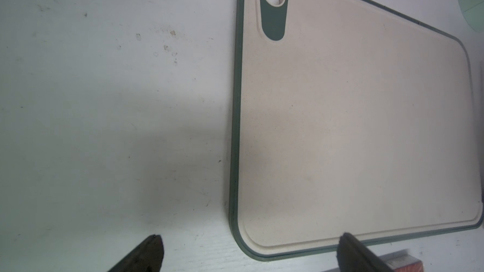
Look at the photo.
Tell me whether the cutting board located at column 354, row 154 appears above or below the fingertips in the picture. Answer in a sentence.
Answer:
The cutting board located at column 354, row 154 appears above the fingertips in the picture.
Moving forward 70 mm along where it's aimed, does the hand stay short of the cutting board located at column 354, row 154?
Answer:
Yep.
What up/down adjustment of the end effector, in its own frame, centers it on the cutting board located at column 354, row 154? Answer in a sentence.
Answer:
For the arm to point straight at the cutting board located at column 354, row 154, its up/down shift in the end effector's frame is 2.0 cm down.
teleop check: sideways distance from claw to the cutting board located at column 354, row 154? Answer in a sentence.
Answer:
The lateral shift required before the jaws line up with the cutting board located at column 354, row 154 is 11.7 cm to the right.
